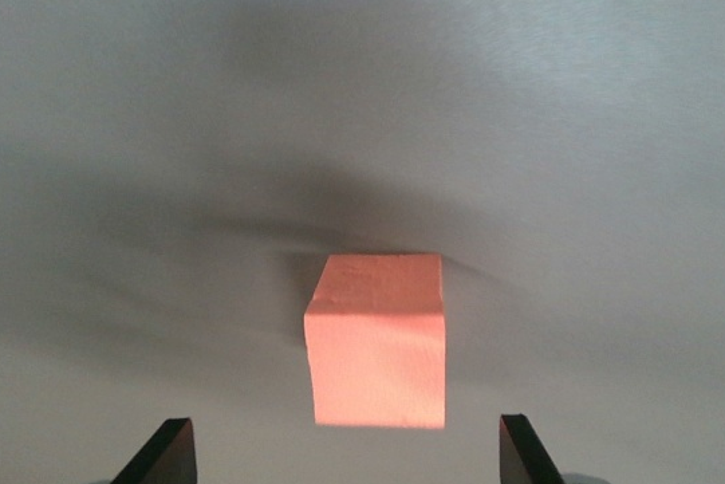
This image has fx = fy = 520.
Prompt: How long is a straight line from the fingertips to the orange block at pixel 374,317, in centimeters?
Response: It measures 5.5 cm.

